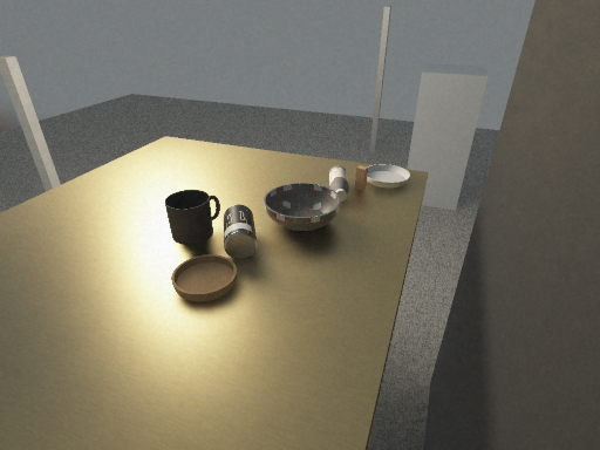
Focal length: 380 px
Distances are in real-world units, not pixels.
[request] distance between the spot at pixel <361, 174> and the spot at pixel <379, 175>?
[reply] 13 centimeters.
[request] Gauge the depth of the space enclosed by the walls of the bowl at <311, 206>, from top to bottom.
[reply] 5 centimeters.
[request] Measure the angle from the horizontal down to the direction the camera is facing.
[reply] 31 deg.
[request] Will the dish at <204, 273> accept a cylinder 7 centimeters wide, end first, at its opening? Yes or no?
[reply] Yes.
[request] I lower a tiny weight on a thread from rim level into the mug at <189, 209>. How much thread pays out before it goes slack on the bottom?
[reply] 8 centimeters.
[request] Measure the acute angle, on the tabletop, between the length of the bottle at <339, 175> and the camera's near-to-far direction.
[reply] 2 deg.
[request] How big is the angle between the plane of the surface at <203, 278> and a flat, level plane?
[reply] 0 deg.
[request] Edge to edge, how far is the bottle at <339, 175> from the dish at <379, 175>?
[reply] 5 centimeters.
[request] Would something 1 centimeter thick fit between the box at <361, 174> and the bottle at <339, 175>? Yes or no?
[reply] Yes.
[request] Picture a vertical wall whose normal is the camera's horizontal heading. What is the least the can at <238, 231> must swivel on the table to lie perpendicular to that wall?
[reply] 10 deg.
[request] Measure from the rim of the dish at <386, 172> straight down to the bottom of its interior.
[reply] 2 centimeters.
